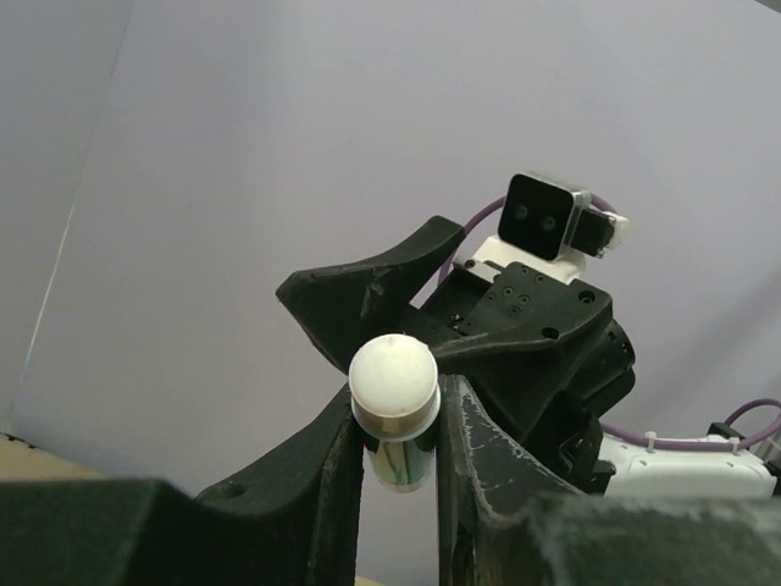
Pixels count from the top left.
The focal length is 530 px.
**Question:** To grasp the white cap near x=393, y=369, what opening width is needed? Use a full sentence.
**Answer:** A gripper closing on the white cap near x=393, y=369 needs an opening of about 17 mm.

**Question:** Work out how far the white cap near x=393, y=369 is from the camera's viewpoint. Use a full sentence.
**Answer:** The z-distance from the camera to the white cap near x=393, y=369 is 106 mm.

